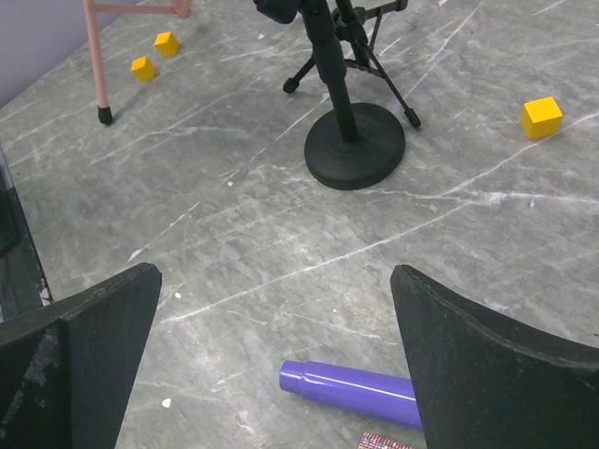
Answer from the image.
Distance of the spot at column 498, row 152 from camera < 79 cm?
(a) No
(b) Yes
b
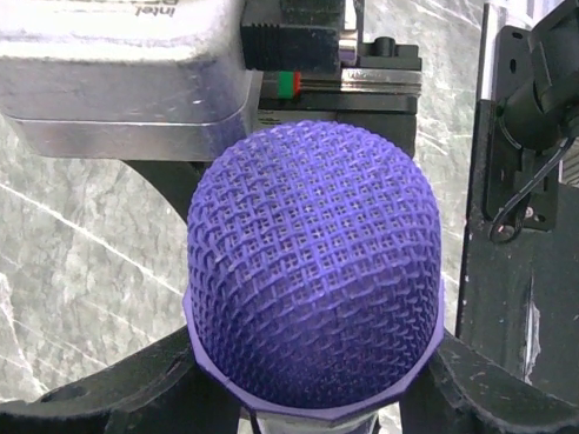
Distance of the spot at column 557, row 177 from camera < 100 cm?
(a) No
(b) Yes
b
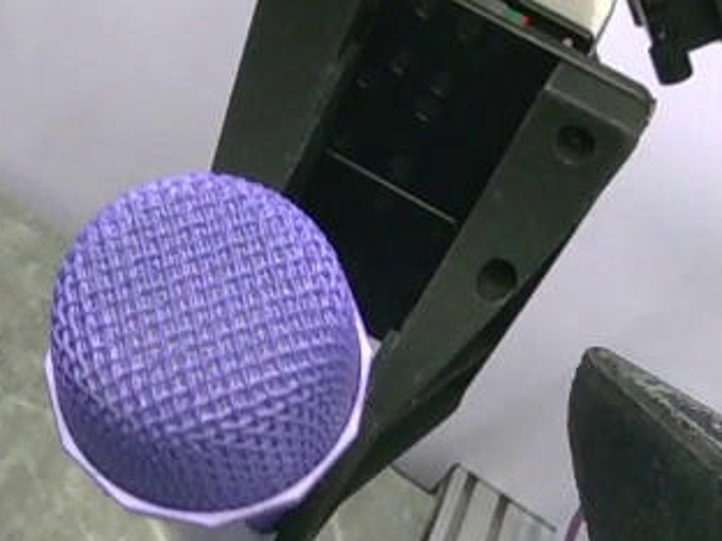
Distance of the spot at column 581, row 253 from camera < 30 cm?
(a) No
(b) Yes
a
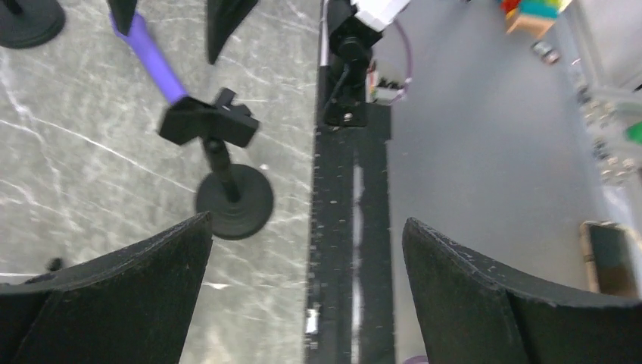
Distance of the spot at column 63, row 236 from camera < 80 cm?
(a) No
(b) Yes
b
